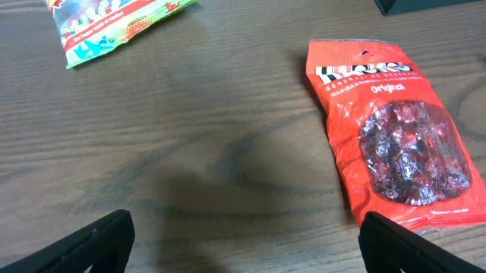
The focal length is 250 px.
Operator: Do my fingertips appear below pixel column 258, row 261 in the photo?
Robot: nope
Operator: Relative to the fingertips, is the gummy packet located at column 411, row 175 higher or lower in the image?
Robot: higher
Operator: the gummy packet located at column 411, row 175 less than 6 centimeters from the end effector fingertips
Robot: nope
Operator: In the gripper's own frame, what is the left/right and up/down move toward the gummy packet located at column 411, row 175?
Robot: 11.8 centimeters to the right and 2.8 centimeters down
